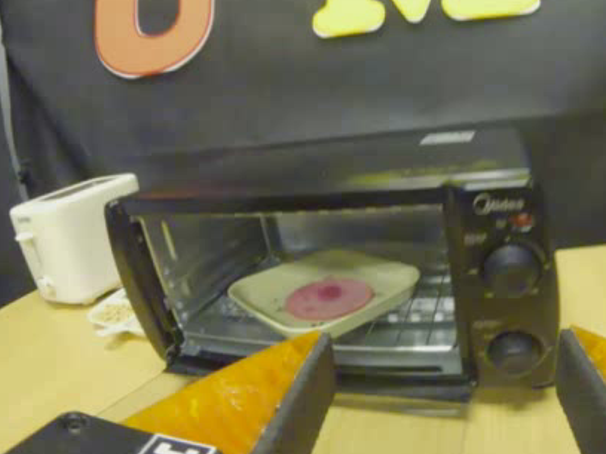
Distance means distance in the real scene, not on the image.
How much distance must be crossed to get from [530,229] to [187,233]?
0.989 ft

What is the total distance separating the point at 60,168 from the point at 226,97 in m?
0.402

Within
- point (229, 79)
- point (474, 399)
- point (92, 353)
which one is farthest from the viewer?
point (229, 79)

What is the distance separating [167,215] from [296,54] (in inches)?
18.29

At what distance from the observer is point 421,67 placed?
657mm

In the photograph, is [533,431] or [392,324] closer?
[533,431]

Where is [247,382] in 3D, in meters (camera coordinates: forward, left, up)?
(0.129, 0.018, -0.049)

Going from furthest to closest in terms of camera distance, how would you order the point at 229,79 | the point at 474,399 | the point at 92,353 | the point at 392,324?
the point at 229,79 > the point at 92,353 > the point at 392,324 > the point at 474,399

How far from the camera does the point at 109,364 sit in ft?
1.599

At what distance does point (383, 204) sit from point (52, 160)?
82.0cm

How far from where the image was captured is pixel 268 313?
0.437 meters

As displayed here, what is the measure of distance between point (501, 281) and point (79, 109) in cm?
84.8

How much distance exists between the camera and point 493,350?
0.940 feet

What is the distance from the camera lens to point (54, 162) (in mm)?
873

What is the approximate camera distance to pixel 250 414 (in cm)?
11.1

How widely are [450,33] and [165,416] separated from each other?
68.7 centimetres

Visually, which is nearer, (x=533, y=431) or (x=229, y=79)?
(x=533, y=431)

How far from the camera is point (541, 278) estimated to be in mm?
266

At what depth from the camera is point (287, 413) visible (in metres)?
0.111

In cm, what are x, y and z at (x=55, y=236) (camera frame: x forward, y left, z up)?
(62.0, 35.9, -3.0)

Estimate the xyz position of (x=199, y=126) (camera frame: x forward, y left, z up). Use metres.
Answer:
(0.791, 0.182, 0.184)

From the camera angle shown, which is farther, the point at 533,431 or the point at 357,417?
the point at 357,417

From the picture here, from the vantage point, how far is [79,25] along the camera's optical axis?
2.571 ft
